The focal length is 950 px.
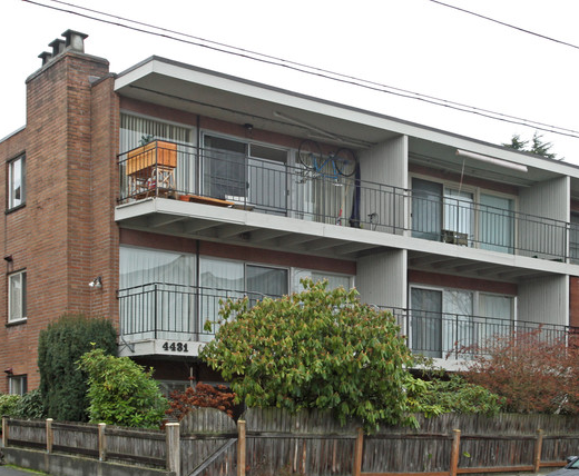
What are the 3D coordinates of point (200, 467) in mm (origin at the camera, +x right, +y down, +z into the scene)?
(-1198, 3113, 12890)

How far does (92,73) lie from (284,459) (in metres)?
10.00

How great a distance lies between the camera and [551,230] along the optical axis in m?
26.3

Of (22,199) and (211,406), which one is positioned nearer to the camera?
(211,406)

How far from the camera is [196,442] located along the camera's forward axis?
12.9 metres

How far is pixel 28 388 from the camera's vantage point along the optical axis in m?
20.8

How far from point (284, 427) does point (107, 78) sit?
29.4 ft

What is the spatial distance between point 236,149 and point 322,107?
220 cm

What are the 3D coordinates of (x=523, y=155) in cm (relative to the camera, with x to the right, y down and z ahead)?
(605, -214, 2456)

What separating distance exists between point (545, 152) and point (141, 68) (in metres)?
31.1

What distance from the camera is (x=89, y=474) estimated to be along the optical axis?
14866 mm

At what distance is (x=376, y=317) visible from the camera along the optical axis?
47.9 feet

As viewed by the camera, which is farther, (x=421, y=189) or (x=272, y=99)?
(x=421, y=189)

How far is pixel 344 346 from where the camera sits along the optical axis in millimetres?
14143

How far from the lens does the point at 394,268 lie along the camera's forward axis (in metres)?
22.2

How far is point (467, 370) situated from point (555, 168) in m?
8.17

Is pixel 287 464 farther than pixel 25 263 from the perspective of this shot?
No

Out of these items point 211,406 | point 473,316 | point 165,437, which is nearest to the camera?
point 165,437

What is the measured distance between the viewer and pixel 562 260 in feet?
86.1

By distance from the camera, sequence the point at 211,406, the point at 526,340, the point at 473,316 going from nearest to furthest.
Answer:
the point at 211,406, the point at 526,340, the point at 473,316

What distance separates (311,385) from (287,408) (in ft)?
1.65

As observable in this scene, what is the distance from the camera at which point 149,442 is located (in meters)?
13.4

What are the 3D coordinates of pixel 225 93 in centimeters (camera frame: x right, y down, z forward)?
(-131, -294, 1951)
